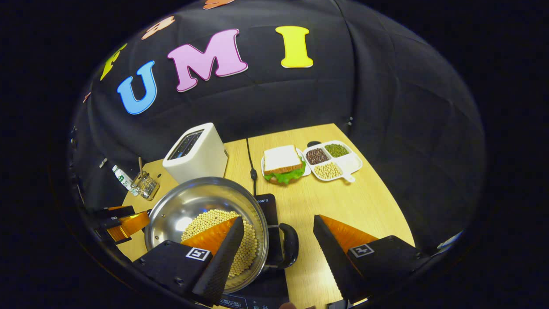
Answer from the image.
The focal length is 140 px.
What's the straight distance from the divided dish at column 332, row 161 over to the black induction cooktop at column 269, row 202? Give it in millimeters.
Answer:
Around 214 mm
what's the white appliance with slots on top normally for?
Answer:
Toasting bread.
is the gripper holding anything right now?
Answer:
No, the jaws are open with nothing between them.
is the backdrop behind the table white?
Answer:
No, it's black.
